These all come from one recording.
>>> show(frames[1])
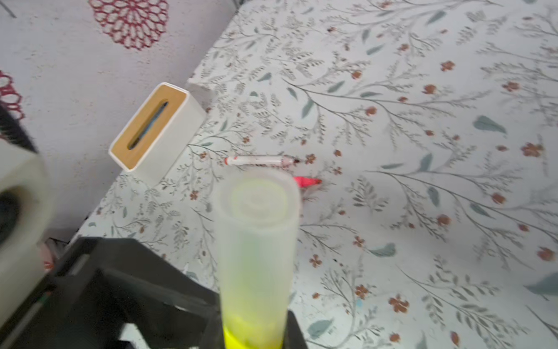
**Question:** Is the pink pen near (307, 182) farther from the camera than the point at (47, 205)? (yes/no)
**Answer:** Yes

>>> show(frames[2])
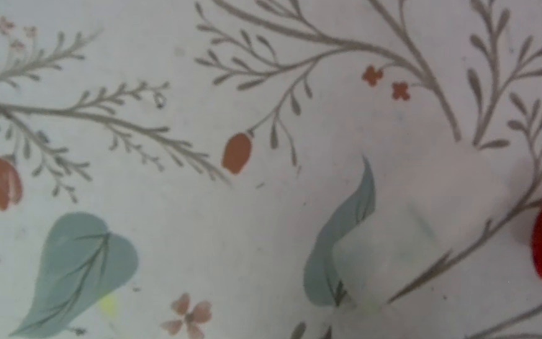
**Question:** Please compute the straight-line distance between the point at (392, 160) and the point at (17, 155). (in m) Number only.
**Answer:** 0.081

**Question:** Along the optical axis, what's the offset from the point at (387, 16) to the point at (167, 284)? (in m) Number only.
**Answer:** 0.022

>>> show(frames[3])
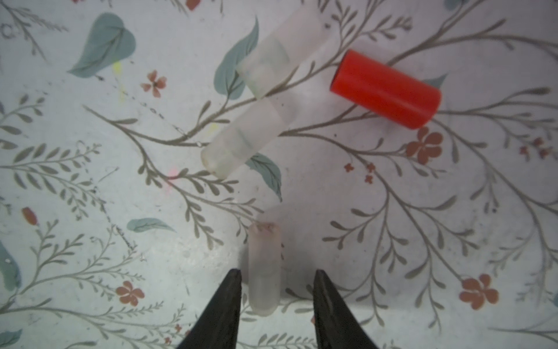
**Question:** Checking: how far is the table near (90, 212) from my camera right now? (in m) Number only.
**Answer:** 0.099

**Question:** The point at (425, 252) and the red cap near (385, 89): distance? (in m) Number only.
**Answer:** 0.077

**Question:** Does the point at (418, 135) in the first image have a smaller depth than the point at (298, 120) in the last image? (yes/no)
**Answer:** No

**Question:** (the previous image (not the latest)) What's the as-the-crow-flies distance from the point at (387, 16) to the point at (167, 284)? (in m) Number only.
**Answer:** 0.074

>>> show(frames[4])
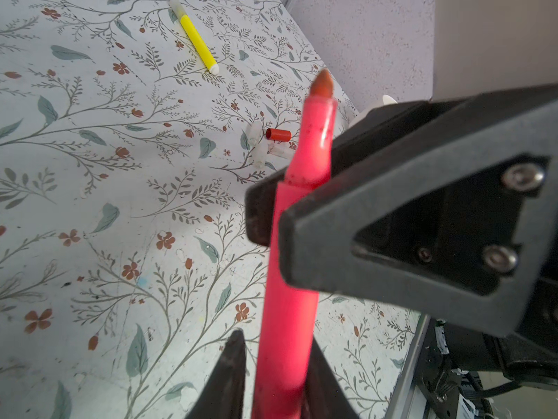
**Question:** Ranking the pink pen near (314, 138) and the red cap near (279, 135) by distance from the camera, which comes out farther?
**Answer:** red cap

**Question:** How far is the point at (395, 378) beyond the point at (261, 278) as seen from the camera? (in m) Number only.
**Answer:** 0.044

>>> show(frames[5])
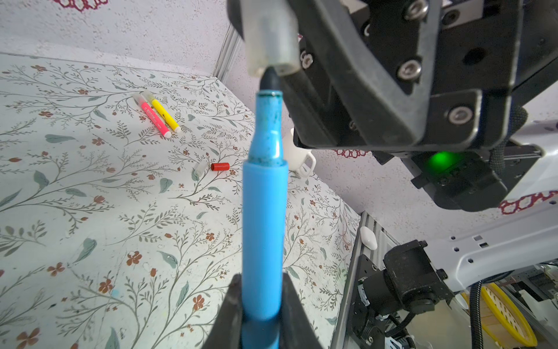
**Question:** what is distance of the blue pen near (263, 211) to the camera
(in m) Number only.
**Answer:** 0.058

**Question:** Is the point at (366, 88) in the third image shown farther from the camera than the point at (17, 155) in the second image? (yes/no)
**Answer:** No

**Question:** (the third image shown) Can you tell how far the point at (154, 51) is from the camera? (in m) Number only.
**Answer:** 0.087

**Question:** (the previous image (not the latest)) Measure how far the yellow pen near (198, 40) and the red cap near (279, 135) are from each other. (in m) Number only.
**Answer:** 0.177

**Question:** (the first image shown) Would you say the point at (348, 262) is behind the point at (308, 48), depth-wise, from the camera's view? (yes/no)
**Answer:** No

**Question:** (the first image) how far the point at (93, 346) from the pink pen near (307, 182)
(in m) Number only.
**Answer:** 0.296

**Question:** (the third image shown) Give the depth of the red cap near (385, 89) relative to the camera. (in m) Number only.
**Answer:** 0.072

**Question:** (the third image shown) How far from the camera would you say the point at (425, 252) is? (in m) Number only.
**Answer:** 0.095

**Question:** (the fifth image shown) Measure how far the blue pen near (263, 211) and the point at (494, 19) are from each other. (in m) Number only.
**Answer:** 0.115

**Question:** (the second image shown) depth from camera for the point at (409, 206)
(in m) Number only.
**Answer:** 0.087

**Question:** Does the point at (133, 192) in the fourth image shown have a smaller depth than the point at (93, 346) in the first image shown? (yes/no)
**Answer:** No

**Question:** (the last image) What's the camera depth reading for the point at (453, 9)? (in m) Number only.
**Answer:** 0.087

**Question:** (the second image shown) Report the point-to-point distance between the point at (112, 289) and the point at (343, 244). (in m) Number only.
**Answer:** 0.053

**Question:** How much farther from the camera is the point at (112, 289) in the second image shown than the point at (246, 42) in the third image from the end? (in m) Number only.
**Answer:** 0.022

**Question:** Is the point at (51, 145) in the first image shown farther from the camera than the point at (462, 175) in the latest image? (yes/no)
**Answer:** Yes

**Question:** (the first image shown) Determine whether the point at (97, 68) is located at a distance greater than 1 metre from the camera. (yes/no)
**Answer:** No

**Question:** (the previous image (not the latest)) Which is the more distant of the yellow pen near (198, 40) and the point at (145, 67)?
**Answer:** yellow pen near (198, 40)

